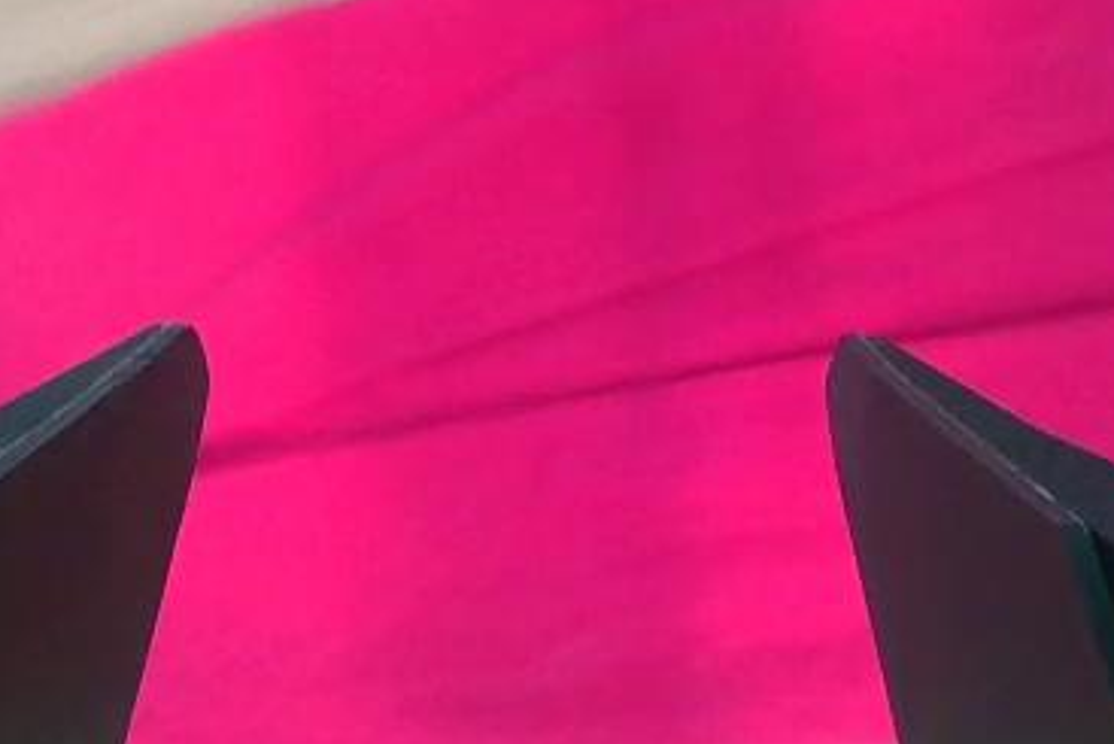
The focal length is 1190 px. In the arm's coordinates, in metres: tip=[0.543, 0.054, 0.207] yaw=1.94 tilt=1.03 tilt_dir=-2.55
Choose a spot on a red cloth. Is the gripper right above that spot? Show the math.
Red cloth: pixel (1066, 71)
Where the gripper would land: (744, 356)
Offset right in the picture ≈ 0.081 m
Offset up in the picture ≈ 0.071 m
Picture right, in the arm's axes = (cos(yaw), sin(yaw)) = (cos(1.94), sin(1.94)) = (-0.361, 0.933)
Picture up, in the arm's axes = (-sin(yaw), cos(yaw)) = (-0.933, -0.361)
Move = offset right × picture right + offset up × picture up = 0.081 × (-0.361, 0.933) + 0.071 × (-0.933, -0.361) = (-0.095, 0.050) m
Target = tip + move = (0.543, 0.054) + (-0.095, 0.050) = (0.448, 0.104) m
Distance to move = √((-0.095)² + 0.050²) = 0.107 m
Lined up (within 0.02 m)? 0.107 ≥ 0.02, so no
